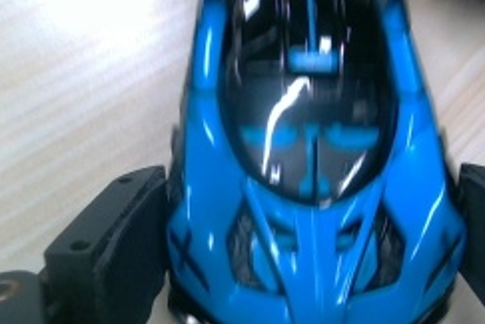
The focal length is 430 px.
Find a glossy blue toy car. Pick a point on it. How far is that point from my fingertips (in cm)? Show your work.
Where the fingertips would meet: at (306, 195), depth ≈ 11.4 cm
Glossy blue toy car: at (314, 229), depth ≈ 8.0 cm
Forward = object depth - fingertip depth = 8.0 - 11.4 = -3.4 cm
Right of the fingertips ≈ -0.1 cm
Down from the fingertips ≈ 0.4 cm
Straight-line distance = √(forward² + right² + down²) = √((-3.4)² + (-0.1)² + 0.4²) = 3.4 cm
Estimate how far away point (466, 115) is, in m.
0.140
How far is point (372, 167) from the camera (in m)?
0.086
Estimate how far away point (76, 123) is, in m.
0.133
